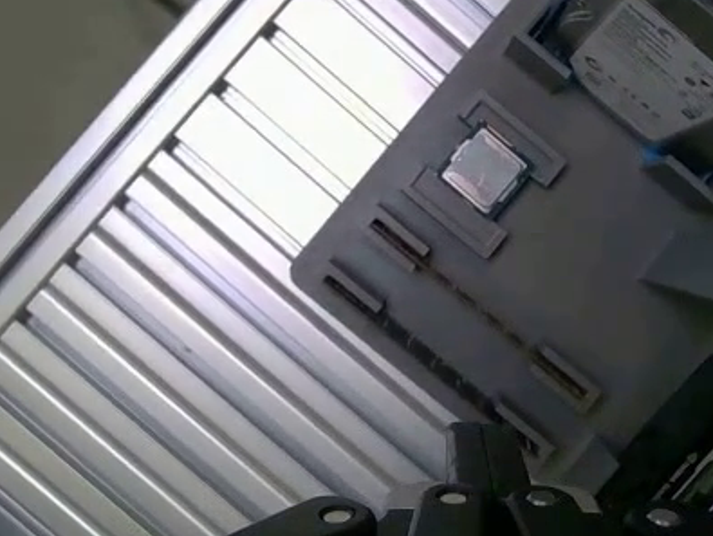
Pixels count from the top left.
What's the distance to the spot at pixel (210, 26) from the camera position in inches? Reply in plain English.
The spot at pixel (210, 26) sits about 14.7 inches away.

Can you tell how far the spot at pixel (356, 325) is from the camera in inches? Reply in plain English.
14.5 inches from the camera.

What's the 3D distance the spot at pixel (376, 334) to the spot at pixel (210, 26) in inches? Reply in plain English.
I'd say 7.2 inches.

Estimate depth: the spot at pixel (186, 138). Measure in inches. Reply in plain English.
Close to 15.0 inches.

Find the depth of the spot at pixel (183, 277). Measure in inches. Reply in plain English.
It's about 15.2 inches away.

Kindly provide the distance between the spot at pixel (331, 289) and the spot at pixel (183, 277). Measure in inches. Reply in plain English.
I get 3.4 inches.

